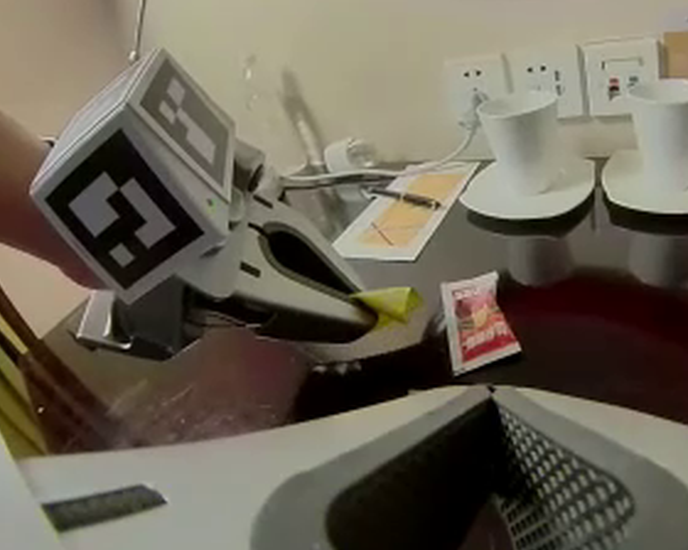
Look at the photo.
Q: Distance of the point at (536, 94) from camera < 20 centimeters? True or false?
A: false
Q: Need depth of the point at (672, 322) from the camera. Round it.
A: approx. 17 centimeters
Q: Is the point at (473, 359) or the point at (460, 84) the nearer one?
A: the point at (473, 359)
